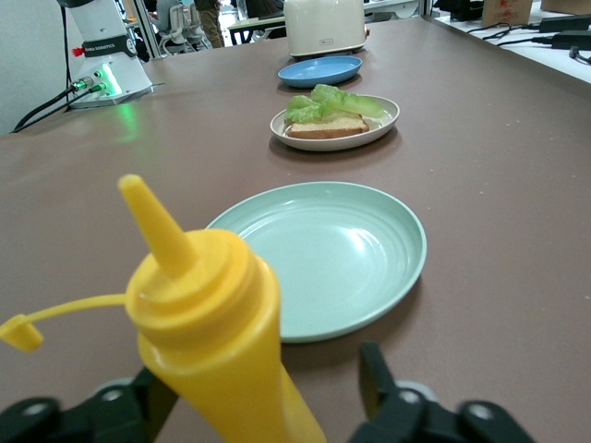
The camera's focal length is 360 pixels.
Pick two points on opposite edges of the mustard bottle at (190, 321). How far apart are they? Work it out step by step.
True size ≈ 4.3 cm
Edge pixels: (164, 381), (231, 233)
Size in pixels = √((231 - 164)² + (381 - 233)²) = 162 px
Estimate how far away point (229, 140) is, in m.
0.601
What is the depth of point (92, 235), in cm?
41.7
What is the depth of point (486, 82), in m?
0.659
